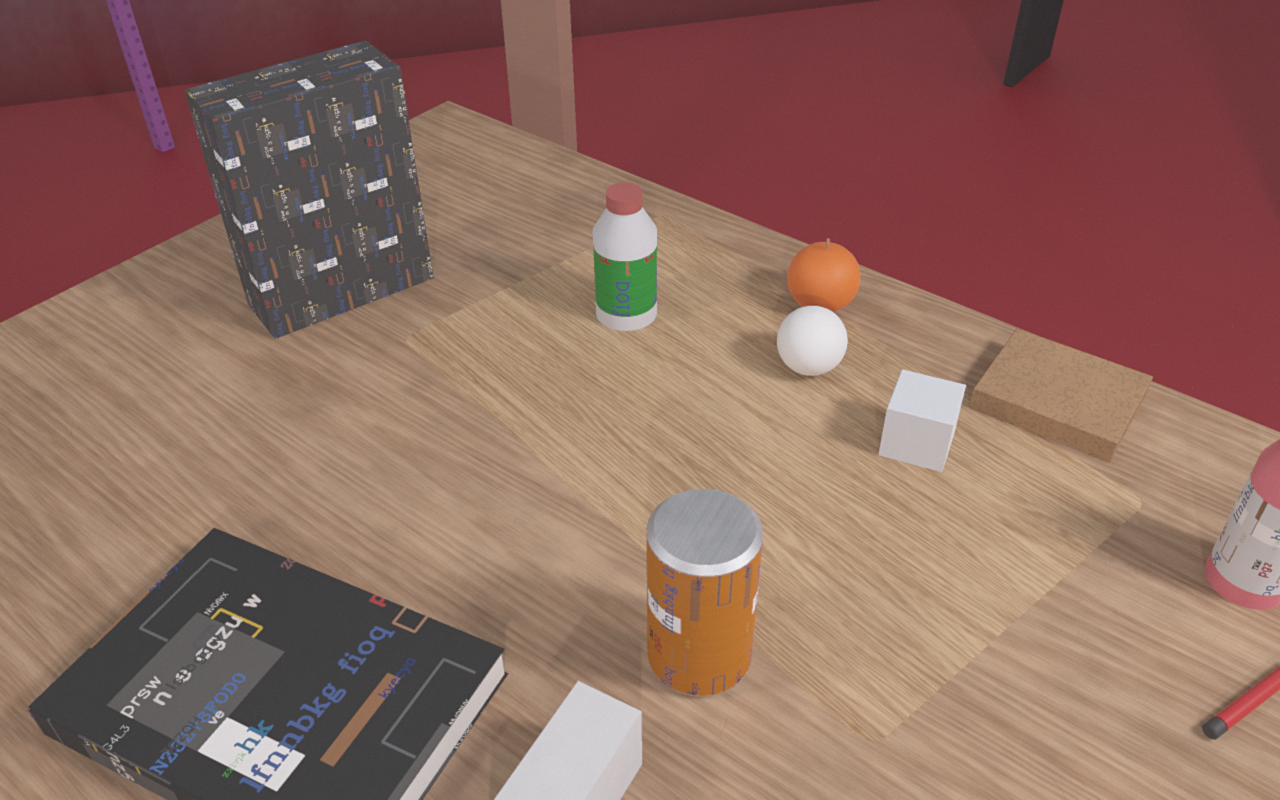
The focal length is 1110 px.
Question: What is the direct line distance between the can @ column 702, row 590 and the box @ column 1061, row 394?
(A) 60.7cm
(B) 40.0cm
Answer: B

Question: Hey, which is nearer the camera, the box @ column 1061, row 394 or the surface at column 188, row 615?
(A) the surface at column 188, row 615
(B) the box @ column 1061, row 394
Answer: A

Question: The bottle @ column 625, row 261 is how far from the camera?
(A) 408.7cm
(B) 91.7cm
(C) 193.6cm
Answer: B

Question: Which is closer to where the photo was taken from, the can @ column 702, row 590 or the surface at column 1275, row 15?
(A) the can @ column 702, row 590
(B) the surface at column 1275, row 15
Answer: A

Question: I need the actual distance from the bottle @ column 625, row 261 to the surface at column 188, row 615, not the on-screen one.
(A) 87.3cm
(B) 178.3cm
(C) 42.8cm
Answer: C

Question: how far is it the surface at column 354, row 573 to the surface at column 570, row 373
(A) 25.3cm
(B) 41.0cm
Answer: A

